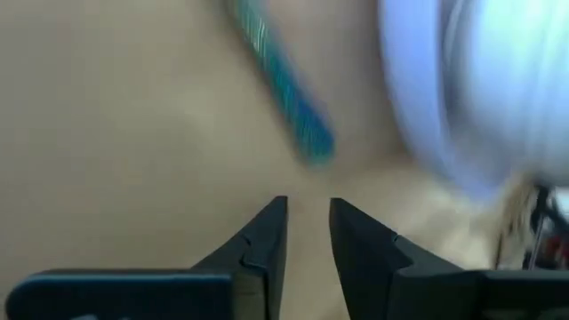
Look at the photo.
### How much farther into the scene does the spot at (308,95) lie than the spot at (43,114), in meters?
0.046

### Is the fork at (284,84) nearer to the camera than the spot at (16,158), or the other way round?
spot at (16,158)

### From this vantage point, how far off is the spot at (92,214), in meters?
0.092

### Between the spot at (308,95) and the fork at (284,84), what's the distance, in meters?
0.015

### Tell which is farther away: the spot at (70,177) or the spot at (247,168).
spot at (247,168)

### How far is the spot at (16,158) from the spot at (247,168), in meters?
0.073

